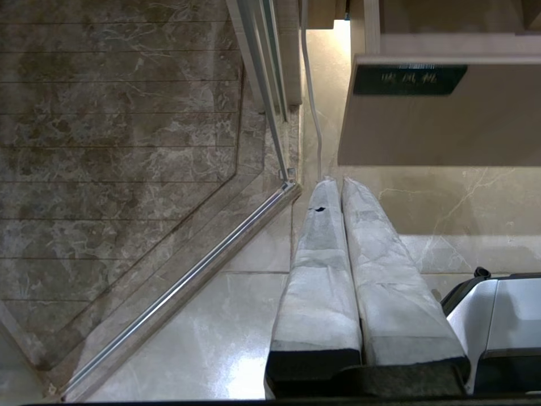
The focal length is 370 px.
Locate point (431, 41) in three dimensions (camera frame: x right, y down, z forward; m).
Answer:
(0.247, -0.249, 0.540)

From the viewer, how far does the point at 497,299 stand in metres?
0.449

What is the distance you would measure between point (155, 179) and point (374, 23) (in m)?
0.550

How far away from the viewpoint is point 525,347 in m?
0.431

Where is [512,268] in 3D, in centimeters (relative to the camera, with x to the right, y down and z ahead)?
(48.6, 13.2, 68.1)

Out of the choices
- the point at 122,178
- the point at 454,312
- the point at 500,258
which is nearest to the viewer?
the point at 454,312

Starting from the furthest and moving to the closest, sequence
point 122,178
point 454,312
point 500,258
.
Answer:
point 122,178, point 500,258, point 454,312

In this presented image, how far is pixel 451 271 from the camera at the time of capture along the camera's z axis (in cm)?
69.5

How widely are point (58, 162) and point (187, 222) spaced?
1.050ft

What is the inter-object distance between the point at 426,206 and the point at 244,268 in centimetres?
39.8

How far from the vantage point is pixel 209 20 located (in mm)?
895

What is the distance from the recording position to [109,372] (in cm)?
70.9

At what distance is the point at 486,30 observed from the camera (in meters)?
0.535

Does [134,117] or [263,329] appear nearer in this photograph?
[263,329]

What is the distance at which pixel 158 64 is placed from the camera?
883mm

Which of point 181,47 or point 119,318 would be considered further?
point 181,47

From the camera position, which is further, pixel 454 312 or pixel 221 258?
pixel 221 258

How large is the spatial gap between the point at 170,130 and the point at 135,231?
0.231 m

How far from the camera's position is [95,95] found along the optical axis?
87.7cm

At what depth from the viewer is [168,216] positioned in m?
0.771

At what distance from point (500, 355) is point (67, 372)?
731 millimetres

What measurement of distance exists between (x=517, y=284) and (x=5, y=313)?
903 mm

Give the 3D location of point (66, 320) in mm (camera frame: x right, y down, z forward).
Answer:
(-391, 228, 737)
